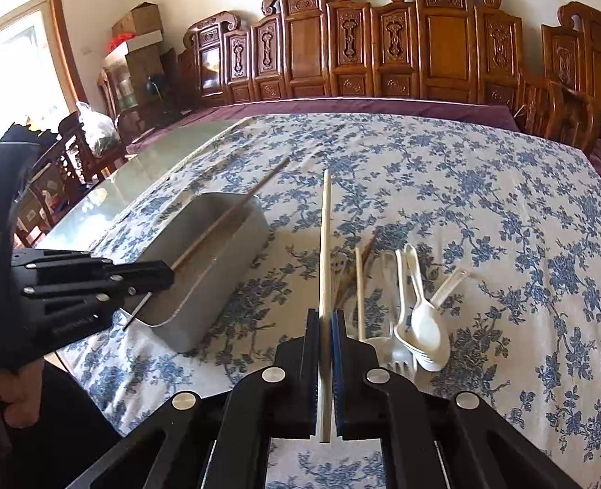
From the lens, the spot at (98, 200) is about 67.6 centimeters away.
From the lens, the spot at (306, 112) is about 116.0 centimeters away.
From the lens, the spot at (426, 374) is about 20.8 centimeters away.
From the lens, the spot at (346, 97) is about 124.8 centimeters away.
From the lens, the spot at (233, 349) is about 26.9 centimeters away.
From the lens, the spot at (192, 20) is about 144.0 centimeters away.
